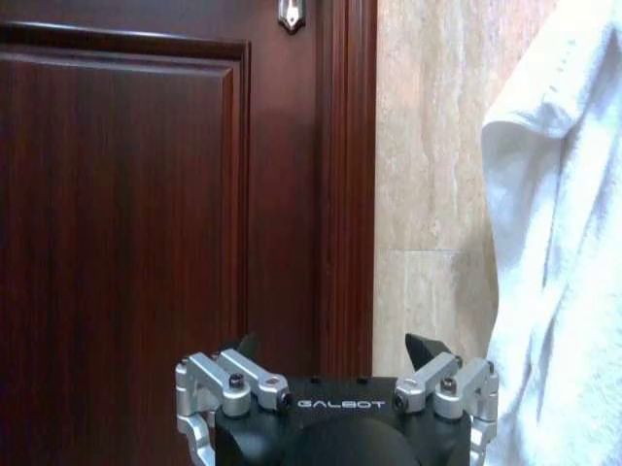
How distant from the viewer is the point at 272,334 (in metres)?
0.556

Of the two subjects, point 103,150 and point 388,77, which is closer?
point 388,77

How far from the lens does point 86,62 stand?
517 mm

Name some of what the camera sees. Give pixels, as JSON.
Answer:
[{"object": "towel", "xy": [559, 242]}]

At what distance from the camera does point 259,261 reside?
0.553 m

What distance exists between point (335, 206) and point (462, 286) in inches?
8.64

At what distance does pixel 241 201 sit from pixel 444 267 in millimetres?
342

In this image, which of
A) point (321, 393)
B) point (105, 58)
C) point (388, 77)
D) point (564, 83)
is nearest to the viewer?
point (321, 393)

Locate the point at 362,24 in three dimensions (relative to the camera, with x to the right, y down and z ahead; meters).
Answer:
(0.066, -0.225, 0.450)

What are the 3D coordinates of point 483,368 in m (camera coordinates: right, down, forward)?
(0.081, 0.048, 0.153)

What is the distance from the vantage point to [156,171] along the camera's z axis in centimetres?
53.4

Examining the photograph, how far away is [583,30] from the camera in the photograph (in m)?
0.344

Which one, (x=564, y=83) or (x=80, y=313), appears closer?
(x=564, y=83)

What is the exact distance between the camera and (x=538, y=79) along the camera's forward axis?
1.202 feet

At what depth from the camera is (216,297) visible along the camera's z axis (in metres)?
0.548

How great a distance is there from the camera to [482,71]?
48.8cm

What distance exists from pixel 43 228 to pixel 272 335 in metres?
0.398

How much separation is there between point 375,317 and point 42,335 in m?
0.545
